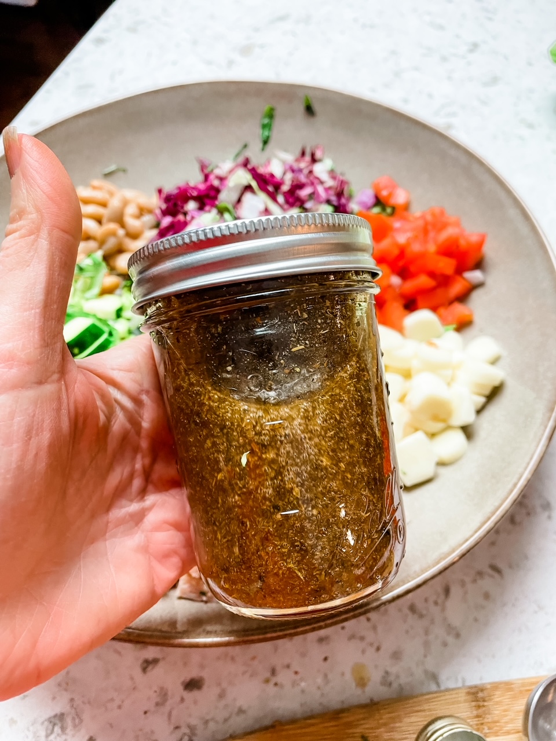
### Where along the depth axis is the glass jar at (x=278, y=409), counting from the camera in cm?
roughly 21.8 centimeters

### Depth estimate for the white cheese piece at (x=428, y=402), please. Measure in cm.
roughly 29.2 centimeters

### I want to know how far the silver metal jar lid at (x=250, y=253) is from the white cheese piece at (x=428, y=402). Measure in cm.
roughly 10.8 centimeters

### So how far away from us is point (x=57, y=212) in this picture in cm?
roughly 23.0 centimeters

### From this vantage point, how far off is the silver metal jar lid at (x=250, y=253) in cm?
roughly 21.7 centimeters

### Determine whether point (x=61, y=102) or point (x=48, y=441) is closer to the camera.
point (x=48, y=441)

### Tell me the distance from the viewpoint to point (x=443, y=608). Measure in cm.
roughly 29.4 centimeters

